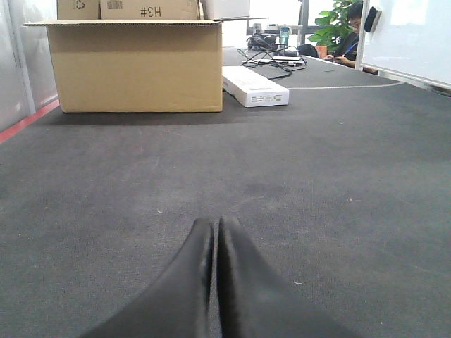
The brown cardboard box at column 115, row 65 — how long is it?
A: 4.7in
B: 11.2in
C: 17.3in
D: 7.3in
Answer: C
